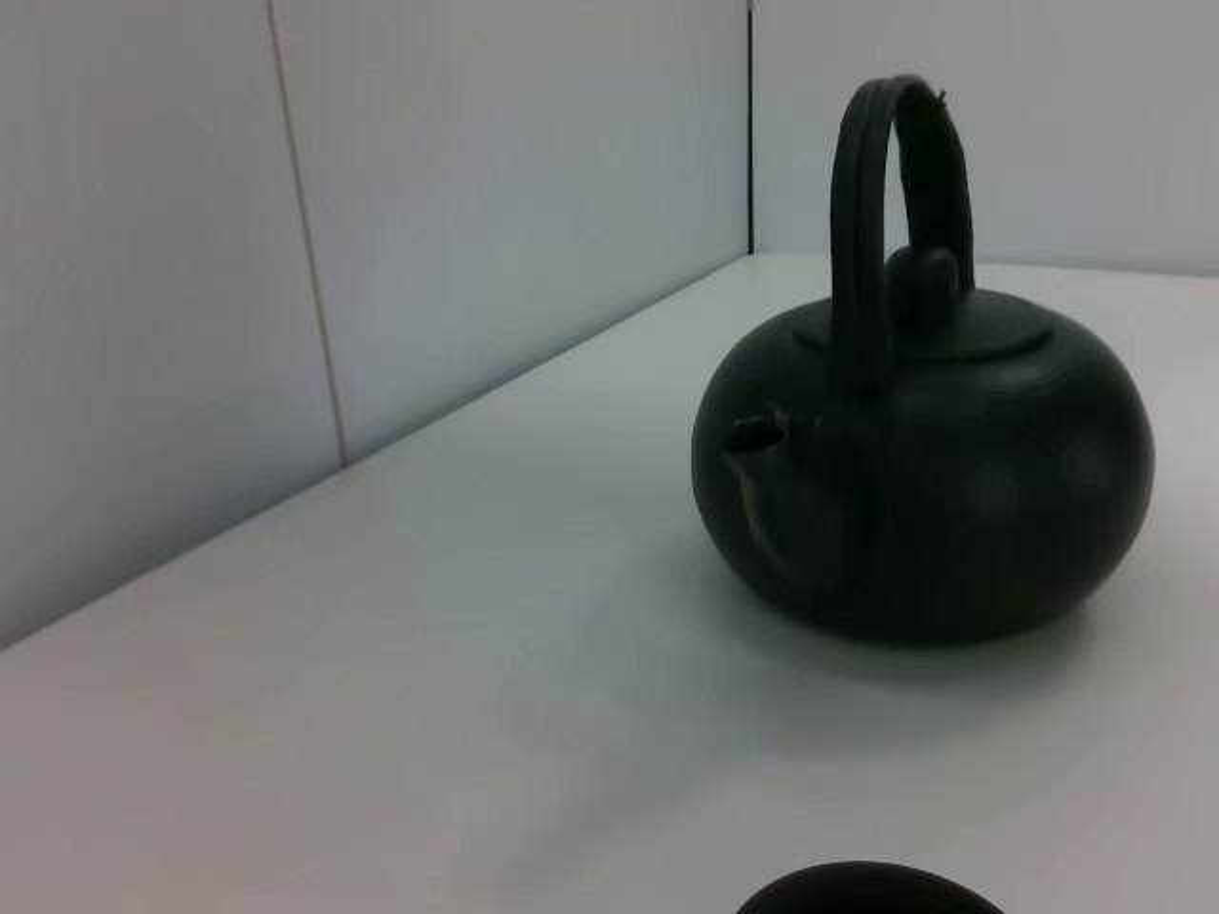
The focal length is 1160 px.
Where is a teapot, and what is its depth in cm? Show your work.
Location: (924, 452)
Endpoints: (788, 312), (1148, 493)
Size in the image = √((1148 − 788)² + (493 − 312)²) = 403 px
True size ≈ 11.4 cm
Distance = focal length × true size ÷ size in the image = 1160 × 11.4 ÷ 403 = 32.8 cm
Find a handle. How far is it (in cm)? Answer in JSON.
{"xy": [938, 214], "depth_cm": 36.0}
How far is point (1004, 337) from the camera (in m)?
0.320
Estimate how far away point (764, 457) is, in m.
0.269
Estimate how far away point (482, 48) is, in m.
0.540
